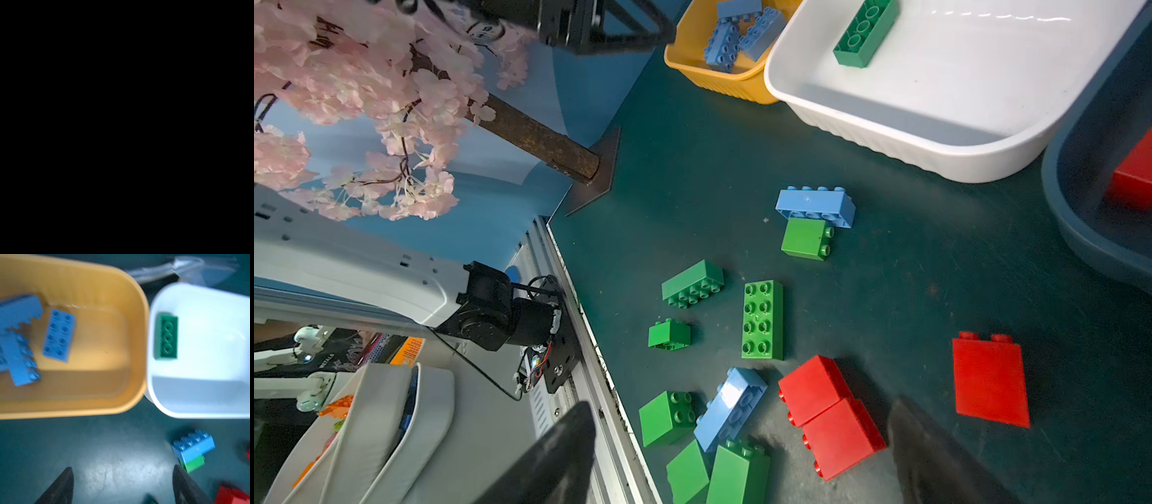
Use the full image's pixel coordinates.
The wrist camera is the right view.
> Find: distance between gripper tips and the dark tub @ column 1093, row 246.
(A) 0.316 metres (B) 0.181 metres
B
